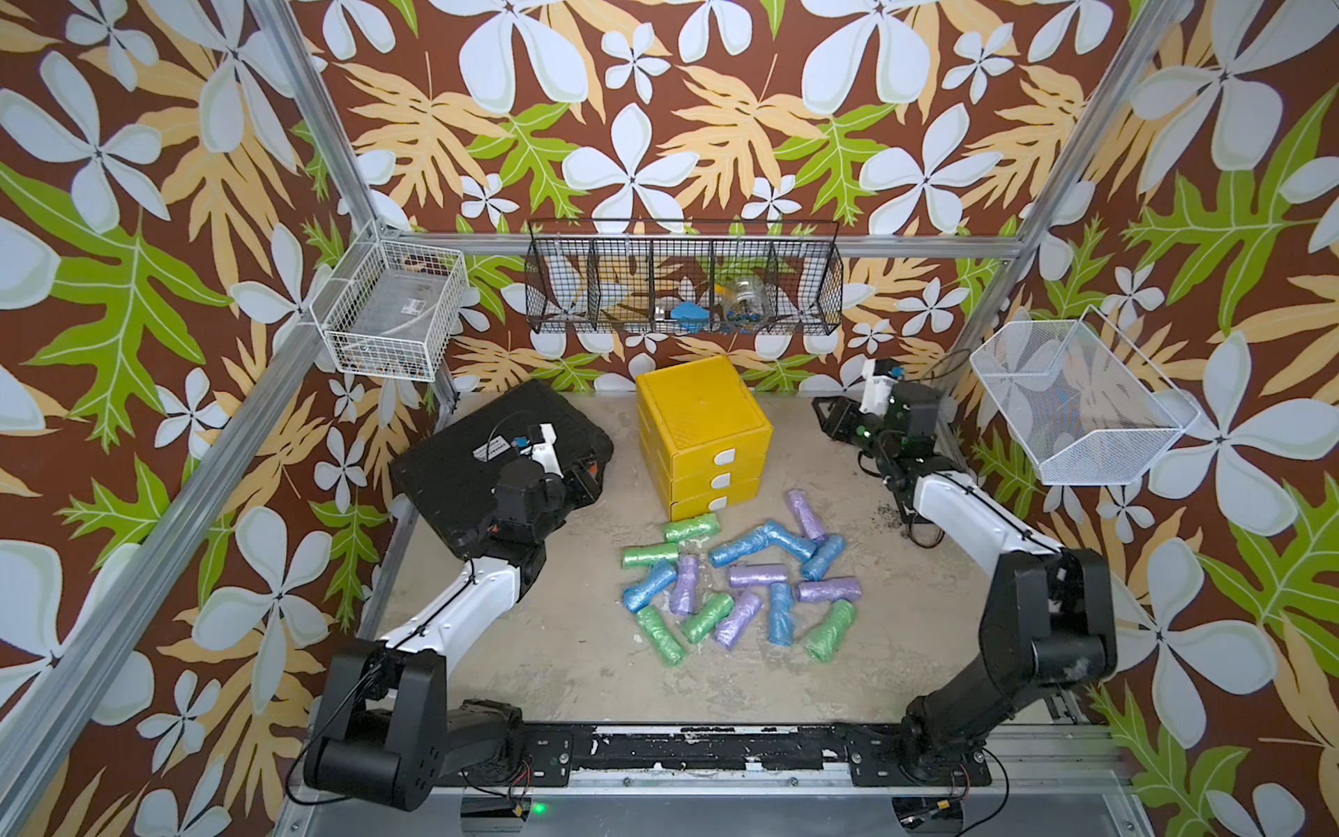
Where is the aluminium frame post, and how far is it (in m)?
(1102, 119), 0.781 m
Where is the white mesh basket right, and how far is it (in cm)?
(1088, 407), 81.8 cm
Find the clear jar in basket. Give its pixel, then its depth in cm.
(746, 304), 99.6 cm
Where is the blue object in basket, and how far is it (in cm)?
(690, 316), 96.2 cm
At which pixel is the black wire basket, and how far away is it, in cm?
(623, 277), 99.4 cm
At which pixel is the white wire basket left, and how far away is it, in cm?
(392, 308), 87.4 cm
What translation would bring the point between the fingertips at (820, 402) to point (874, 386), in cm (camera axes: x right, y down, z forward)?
5.8, -1.9, -9.1
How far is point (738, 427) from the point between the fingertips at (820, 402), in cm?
15.8
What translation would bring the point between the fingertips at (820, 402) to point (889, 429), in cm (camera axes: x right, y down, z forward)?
4.7, 5.3, -17.4
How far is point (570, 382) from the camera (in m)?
1.25
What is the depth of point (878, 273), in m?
1.02
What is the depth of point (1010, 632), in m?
0.48
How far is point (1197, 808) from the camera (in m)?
0.64
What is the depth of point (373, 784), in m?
0.41
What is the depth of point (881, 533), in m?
1.01
